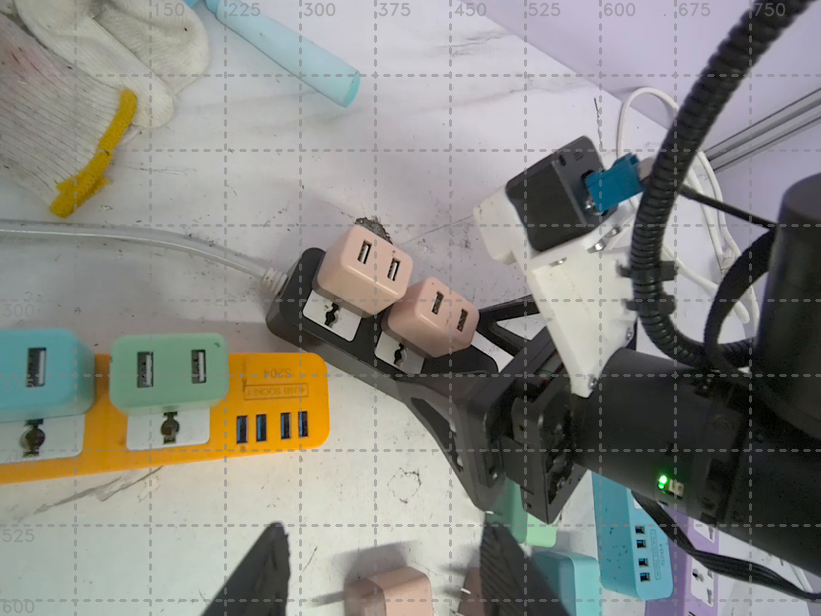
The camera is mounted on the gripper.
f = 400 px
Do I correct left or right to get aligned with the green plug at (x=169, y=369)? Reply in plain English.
For the green plug at (x=169, y=369), it's left.
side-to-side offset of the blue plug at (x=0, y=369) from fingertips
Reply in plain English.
126 millimeters left.
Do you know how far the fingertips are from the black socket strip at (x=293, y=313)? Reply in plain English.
It's 152 millimeters.
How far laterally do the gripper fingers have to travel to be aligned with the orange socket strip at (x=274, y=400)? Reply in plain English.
Probably 61 millimeters left.
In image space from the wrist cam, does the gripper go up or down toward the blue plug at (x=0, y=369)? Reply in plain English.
Move the hand up.
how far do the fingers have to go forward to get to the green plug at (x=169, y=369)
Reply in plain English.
Roughly 69 millimeters.
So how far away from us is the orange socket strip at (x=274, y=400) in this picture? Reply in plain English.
Close to 214 millimeters.
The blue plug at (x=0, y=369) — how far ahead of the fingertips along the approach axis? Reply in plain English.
50 millimeters more.
